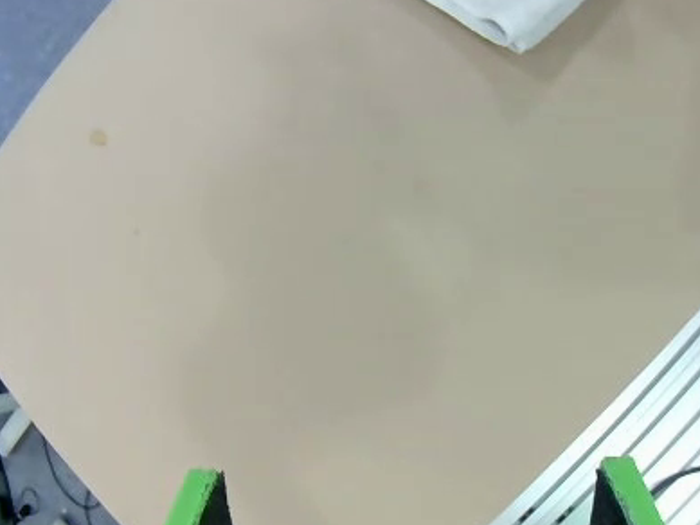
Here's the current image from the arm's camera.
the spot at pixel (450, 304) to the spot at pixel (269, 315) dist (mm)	153
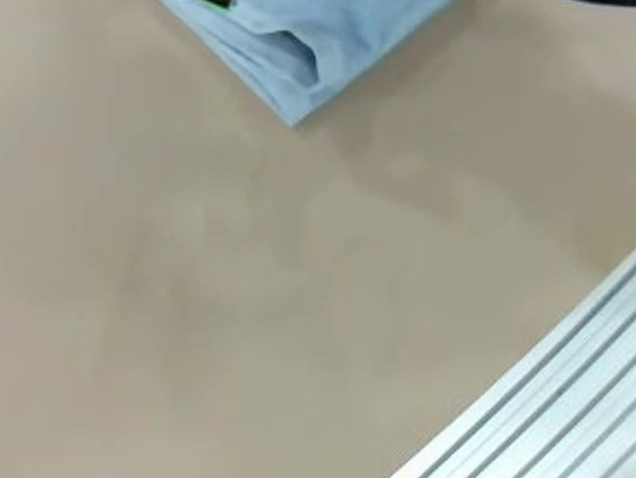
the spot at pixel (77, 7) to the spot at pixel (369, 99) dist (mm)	222
